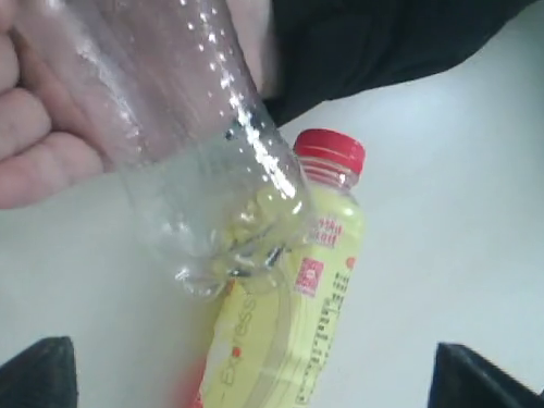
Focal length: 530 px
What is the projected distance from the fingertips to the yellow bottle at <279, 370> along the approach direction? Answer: 0.11 m.
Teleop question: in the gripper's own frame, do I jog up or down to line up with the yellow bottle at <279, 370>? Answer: Down.
